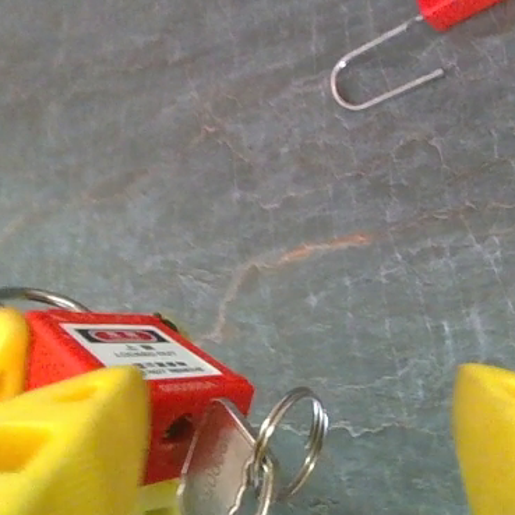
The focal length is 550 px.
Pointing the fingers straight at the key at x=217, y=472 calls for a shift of 0.7 inches to the left and 1.1 inches down.
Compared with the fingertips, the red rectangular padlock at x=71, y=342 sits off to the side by 1.9 inches to the left.
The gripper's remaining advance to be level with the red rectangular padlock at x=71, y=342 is 0.9 inches.
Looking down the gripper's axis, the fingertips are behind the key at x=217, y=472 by 0.2 inches.
